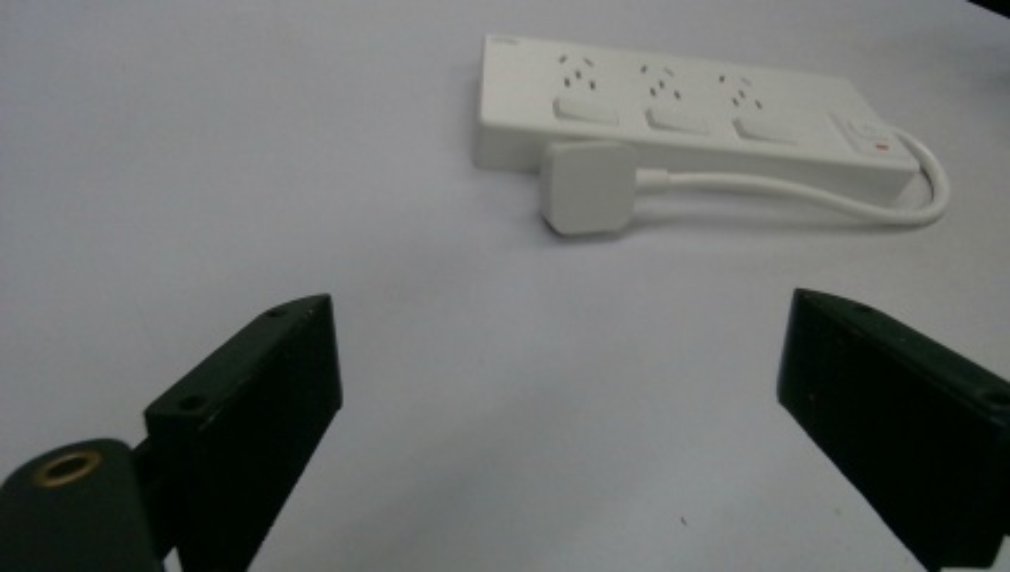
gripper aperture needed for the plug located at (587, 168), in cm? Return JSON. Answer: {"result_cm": 3.8}
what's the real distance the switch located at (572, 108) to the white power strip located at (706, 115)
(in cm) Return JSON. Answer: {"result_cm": 6.8}
